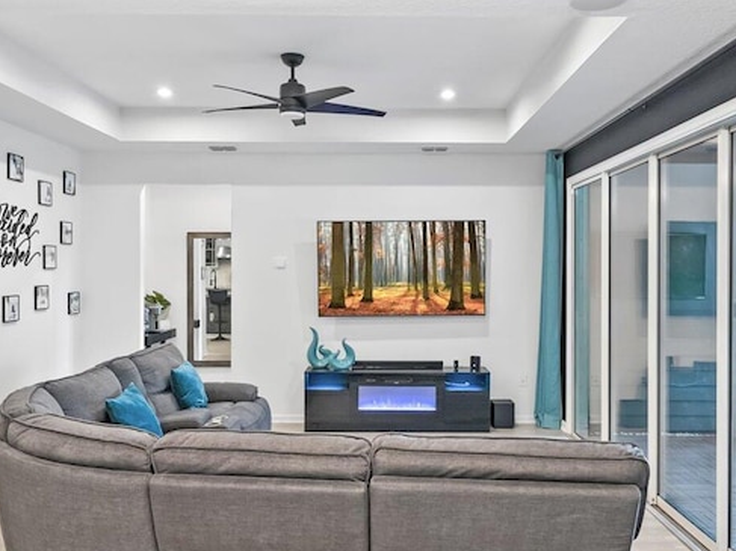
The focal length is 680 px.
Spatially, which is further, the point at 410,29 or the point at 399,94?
the point at 399,94

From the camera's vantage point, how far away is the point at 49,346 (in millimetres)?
5969

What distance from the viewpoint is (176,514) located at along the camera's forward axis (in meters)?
2.34

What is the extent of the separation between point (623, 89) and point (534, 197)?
2.48 metres

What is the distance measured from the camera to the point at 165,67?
4.79m

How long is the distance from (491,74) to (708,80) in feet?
5.60

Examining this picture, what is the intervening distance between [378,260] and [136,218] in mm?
2405

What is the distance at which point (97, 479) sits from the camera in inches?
94.0

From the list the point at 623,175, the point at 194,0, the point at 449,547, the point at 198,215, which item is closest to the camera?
the point at 449,547

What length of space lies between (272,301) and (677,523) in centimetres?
403

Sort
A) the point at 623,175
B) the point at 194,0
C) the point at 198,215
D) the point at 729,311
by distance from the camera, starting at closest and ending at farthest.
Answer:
the point at 194,0
the point at 729,311
the point at 623,175
the point at 198,215

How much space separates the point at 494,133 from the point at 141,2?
3864 millimetres

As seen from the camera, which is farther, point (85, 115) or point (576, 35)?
point (85, 115)

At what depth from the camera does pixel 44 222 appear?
5.90m

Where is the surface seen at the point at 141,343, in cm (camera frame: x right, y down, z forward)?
(-223, 67, 670)

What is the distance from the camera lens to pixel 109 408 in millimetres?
3871

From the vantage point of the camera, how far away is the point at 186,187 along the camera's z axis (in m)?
8.92

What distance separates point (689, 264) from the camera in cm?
393

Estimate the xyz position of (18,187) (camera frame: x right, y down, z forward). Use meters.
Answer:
(-2.78, -0.70, 5.42)

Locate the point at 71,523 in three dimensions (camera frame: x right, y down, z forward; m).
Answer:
(-1.06, 0.88, 2.44)

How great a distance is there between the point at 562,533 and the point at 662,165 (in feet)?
9.14

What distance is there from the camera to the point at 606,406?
5232 millimetres

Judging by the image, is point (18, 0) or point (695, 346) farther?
point (695, 346)
